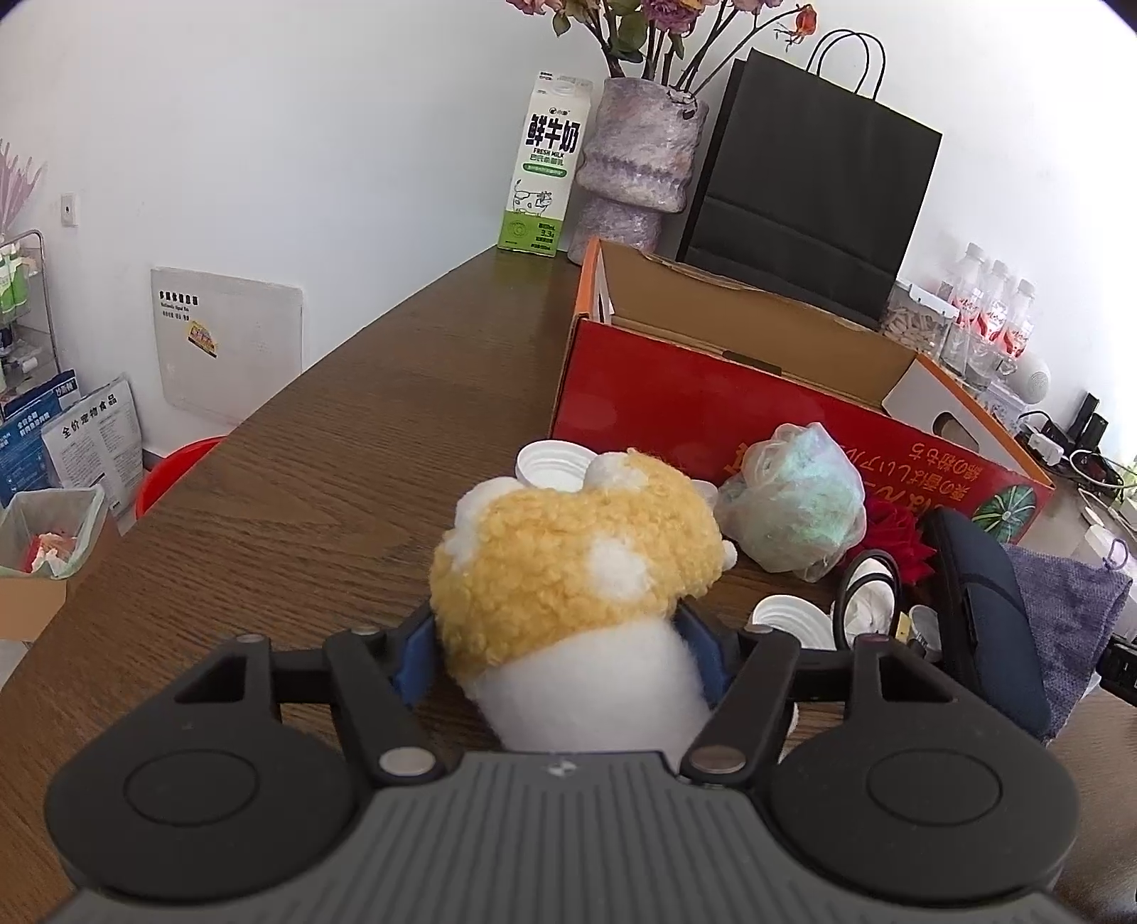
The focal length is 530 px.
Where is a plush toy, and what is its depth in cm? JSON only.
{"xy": [554, 591], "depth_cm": 11.6}
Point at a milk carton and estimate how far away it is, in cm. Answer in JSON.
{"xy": [558, 104], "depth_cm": 50.3}
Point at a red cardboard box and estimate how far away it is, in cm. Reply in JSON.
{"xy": [684, 367], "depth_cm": 22.2}
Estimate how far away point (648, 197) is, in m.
0.528
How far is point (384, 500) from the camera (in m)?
0.209
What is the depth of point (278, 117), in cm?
61.6
